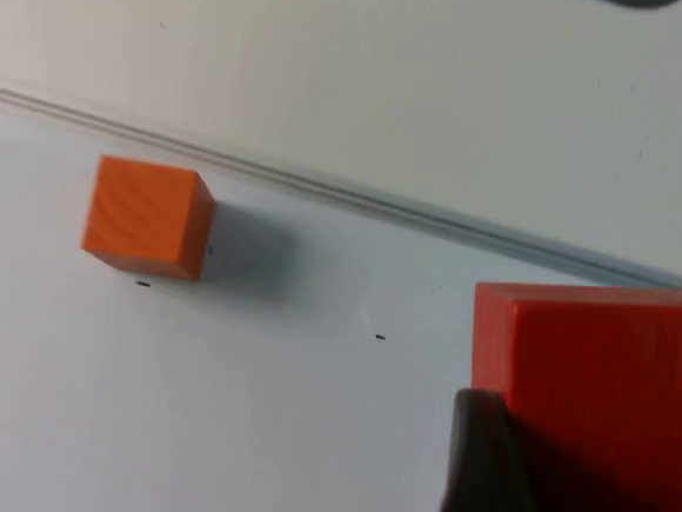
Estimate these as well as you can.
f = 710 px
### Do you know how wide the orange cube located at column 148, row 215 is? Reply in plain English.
Edge to edge, the orange cube located at column 148, row 215 spans 7 centimeters.

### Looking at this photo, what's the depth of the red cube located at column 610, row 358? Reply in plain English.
In camera coordinates, the red cube located at column 610, row 358 has a depth of 11 centimeters.

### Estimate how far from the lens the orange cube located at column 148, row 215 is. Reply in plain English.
In camera coordinates, the orange cube located at column 148, row 215 has a depth of 36 centimeters.

